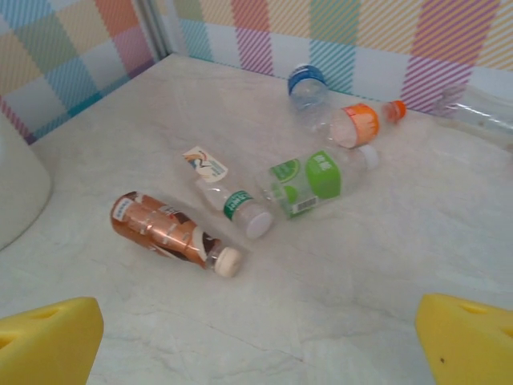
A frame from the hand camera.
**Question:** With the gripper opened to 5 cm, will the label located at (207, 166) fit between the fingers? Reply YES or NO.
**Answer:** YES

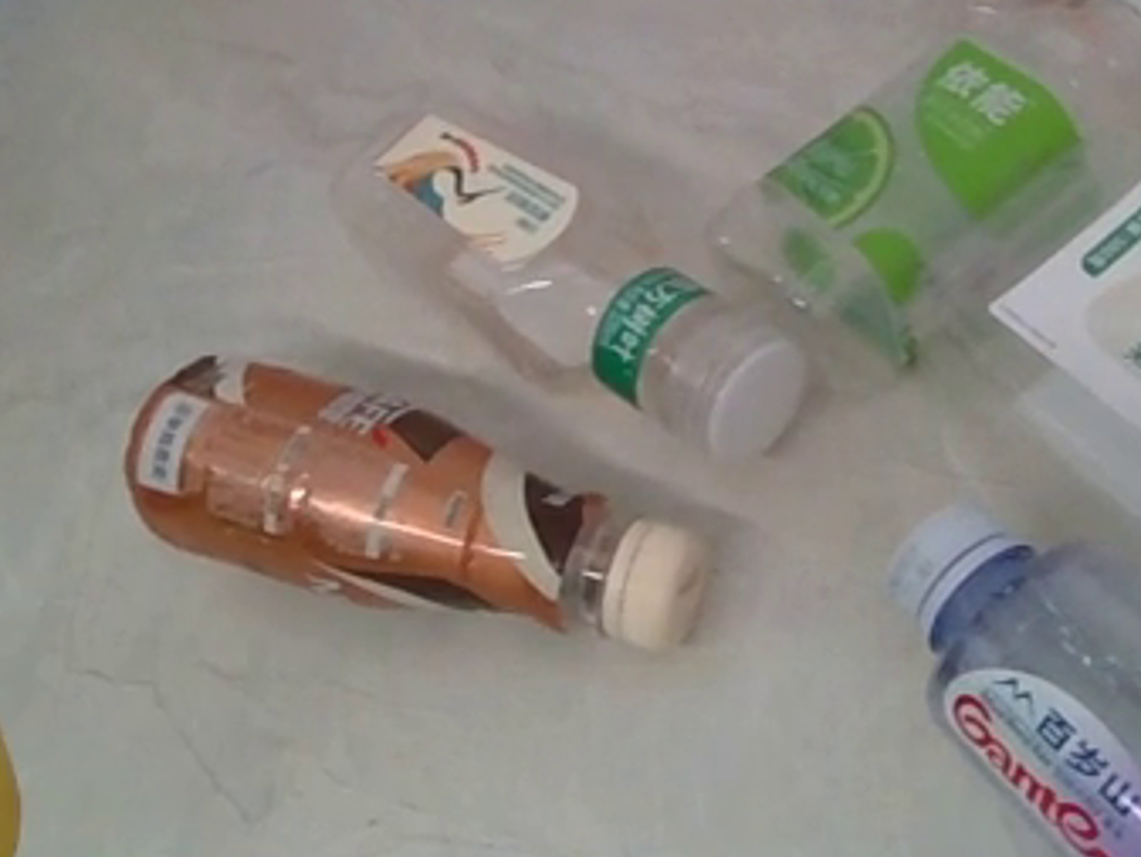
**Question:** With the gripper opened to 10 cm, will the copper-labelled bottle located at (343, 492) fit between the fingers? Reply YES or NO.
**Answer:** YES

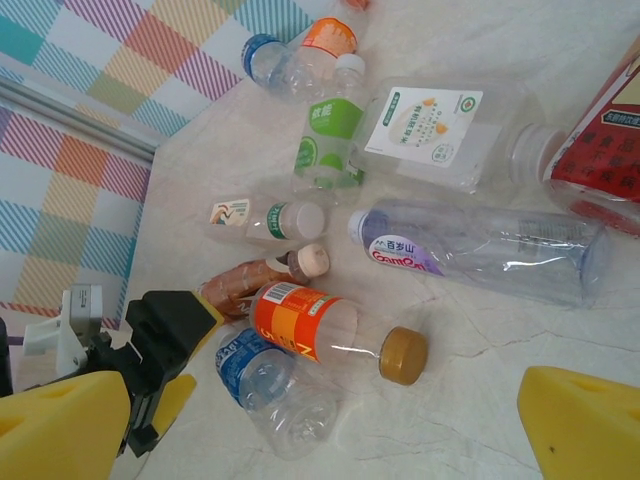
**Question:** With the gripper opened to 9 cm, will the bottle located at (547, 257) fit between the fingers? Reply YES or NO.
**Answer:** YES

